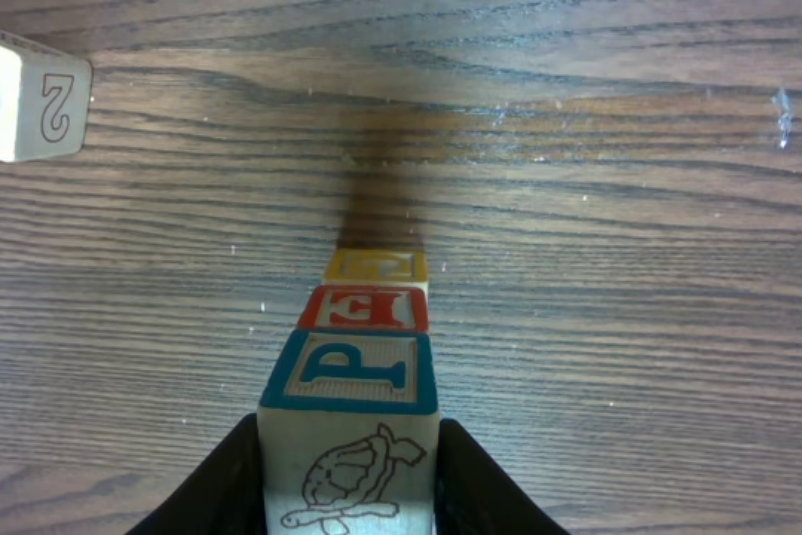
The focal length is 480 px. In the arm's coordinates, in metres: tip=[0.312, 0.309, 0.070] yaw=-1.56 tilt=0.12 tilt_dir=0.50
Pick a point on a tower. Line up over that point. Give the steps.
Tower: at (348, 370)
Going straight down, the gripper lands at: (362, 442)
Offset right in the image ≈ -0.002 m
Offset up in the image ≈ 0.017 m
Image right, in the arm's axes = (cos(yaw), sin(yaw)) = (cos(-1.56), sin(-1.56)) = (0.011, -1.000)
Image up, in the arm's axes = (-sin(yaw), cos(yaw)) = (1.000, 0.011)
Move = offset right × image right + offset up × image up = -0.002 × (0.011, -1.000) + 0.017 × (1.000, 0.011) = (0.017, 0.002) m
Target = tip + move = (0.312, 0.309) + (0.017, 0.002) = (0.329, 0.311) m
Length of the move = √(0.017² + 0.002²) = 0.017 m
Lined up before the move (within 0.02 m)? 0.017 < 0.02, so yes
